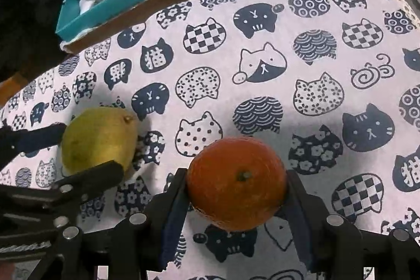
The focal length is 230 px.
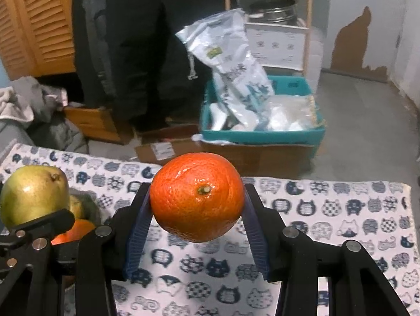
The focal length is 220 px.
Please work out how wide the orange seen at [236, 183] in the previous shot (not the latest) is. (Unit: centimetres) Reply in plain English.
The width across the orange seen at [236, 183] in the previous shot (not the latest) works out to 4.4 centimetres.

